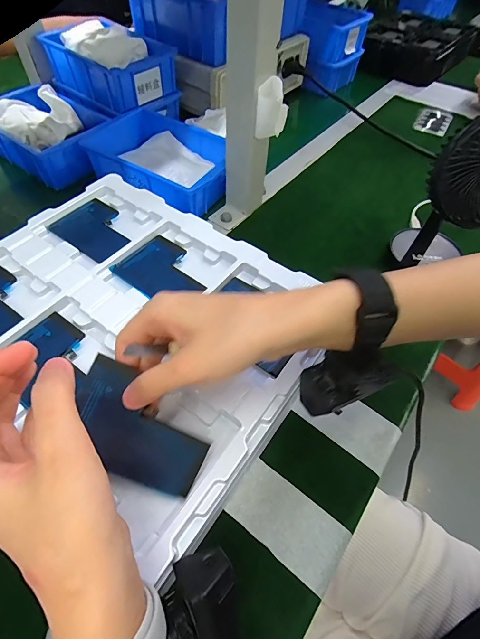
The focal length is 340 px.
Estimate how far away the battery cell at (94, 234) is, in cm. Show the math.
Opposite edges: (64, 241), (116, 210)
True span ≈ 6.5 cm
Apparent span = sqrt((116 - 64)^2 + (241 - 210)^2) = 61 px
Distance = focal length * true span / apparent span = 340 * 6.5 / 61 = 36.2 cm
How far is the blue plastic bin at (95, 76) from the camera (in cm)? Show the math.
Opposite edges: (51, 70), (175, 73)
True span ≈ 21.2 cm
Apparent span = sqrt((175 - 51)^2 + (73 - 70)^2) = 124 px
Distance = focal length * true span / apparent span = 340 * 21.2 / 124 = 58.1 cm
